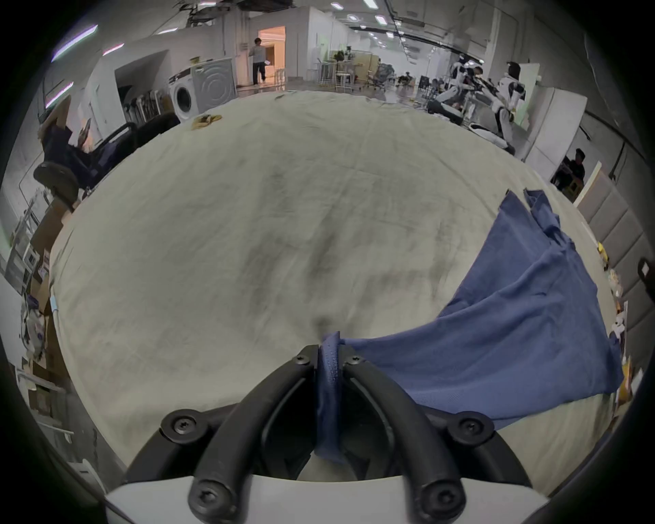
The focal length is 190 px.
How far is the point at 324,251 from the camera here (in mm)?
155

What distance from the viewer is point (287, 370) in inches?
3.07

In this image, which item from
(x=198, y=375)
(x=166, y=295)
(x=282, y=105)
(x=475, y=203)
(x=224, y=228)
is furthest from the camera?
(x=282, y=105)

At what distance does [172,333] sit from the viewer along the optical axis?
0.107 meters

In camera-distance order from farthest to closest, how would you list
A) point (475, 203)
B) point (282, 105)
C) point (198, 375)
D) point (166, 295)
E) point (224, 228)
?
point (282, 105), point (475, 203), point (224, 228), point (166, 295), point (198, 375)

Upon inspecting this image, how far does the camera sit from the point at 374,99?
0.650 metres

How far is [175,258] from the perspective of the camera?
5.61 inches

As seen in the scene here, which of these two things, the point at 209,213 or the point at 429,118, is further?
the point at 429,118

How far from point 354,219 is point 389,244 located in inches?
1.59

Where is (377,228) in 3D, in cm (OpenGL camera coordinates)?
(4.7, 3.3, -17.5)

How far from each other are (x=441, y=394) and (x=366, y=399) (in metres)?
0.080

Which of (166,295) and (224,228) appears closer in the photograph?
(166,295)

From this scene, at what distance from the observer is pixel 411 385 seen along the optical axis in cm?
10.4

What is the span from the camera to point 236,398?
9.1 cm

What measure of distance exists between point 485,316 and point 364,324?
0.353 ft

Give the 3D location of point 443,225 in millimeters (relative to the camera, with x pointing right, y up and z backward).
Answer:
(129, 42, -191)

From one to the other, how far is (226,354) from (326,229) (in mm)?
126

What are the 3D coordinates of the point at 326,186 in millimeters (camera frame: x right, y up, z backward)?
(-1, 86, -207)

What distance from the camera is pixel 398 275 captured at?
14.8 centimetres

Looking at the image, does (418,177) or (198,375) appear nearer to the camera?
(198,375)

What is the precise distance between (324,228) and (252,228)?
0.064 metres

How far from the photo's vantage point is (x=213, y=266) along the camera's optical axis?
0.141 m

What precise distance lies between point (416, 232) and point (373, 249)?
0.182 ft
